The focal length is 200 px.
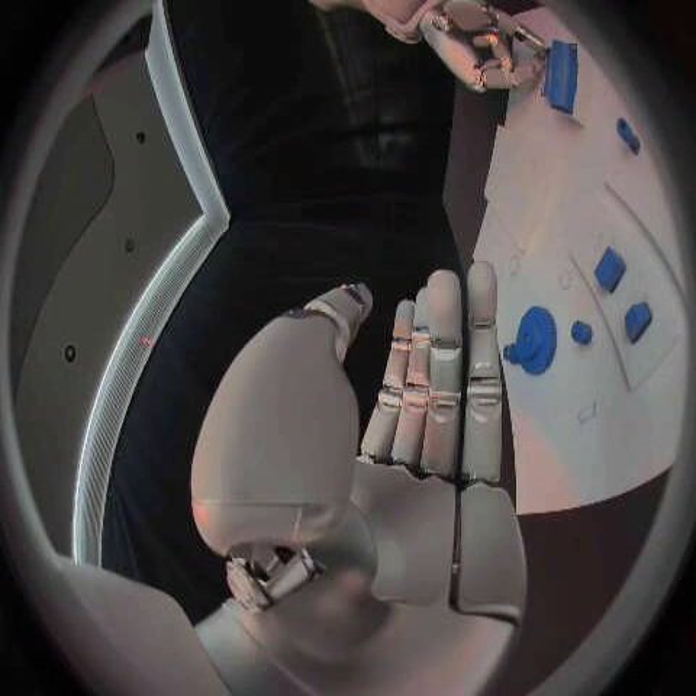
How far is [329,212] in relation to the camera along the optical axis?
1.159 metres

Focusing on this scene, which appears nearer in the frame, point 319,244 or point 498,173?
point 498,173

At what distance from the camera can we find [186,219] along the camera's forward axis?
1.208m

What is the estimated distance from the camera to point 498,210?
237 mm

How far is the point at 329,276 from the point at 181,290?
1.244m

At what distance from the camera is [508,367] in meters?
0.220

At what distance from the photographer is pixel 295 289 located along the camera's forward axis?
946 mm

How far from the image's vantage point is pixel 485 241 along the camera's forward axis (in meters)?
0.309

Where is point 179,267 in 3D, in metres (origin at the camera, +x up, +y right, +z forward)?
(0.512, -1.362, 1.168)

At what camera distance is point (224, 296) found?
1060 millimetres

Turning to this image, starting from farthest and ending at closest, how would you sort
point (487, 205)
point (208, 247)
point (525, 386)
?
point (208, 247), point (487, 205), point (525, 386)

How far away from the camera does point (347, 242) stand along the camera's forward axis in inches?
39.68

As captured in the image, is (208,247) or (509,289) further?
(208,247)

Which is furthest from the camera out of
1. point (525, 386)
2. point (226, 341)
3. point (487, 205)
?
point (226, 341)

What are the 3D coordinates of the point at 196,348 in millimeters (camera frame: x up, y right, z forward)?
(-4, -881, 928)

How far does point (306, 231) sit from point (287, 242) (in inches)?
5.19

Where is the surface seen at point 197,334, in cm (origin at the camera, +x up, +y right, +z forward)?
(6.5, -91.3, 97.5)

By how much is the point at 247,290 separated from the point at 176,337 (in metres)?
0.608

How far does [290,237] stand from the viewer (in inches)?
45.48

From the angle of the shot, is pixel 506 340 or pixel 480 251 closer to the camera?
pixel 506 340

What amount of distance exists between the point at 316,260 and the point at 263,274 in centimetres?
33.7

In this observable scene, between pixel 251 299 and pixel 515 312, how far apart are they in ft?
3.621

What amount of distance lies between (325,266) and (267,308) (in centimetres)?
33.9
